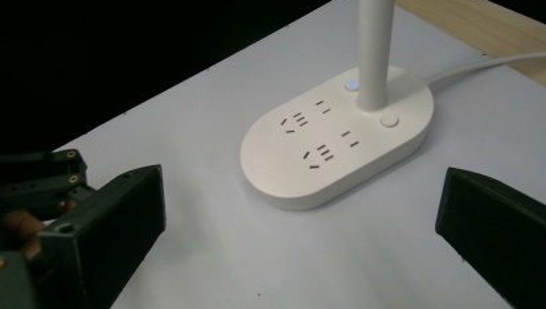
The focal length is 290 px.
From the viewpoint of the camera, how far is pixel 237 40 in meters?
0.434

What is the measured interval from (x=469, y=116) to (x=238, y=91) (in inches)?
9.60

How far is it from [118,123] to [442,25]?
43.6 centimetres

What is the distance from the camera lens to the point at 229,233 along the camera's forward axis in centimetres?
25.8

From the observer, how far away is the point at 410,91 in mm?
255

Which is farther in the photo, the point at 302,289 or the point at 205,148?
the point at 205,148

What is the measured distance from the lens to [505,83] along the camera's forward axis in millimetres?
270

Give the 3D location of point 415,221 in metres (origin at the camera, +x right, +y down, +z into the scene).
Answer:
(0.111, 0.052, 0.224)

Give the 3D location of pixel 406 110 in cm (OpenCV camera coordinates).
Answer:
(11.4, -3.8, 24.5)

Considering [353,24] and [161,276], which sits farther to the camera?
[353,24]

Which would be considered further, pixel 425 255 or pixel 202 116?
pixel 202 116

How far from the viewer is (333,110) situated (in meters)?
0.264

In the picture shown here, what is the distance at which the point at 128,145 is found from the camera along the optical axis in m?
0.352

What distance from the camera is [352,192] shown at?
25.0 centimetres

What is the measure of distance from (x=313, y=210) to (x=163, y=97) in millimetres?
261

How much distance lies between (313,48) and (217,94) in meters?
0.135

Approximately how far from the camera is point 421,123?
0.771 feet
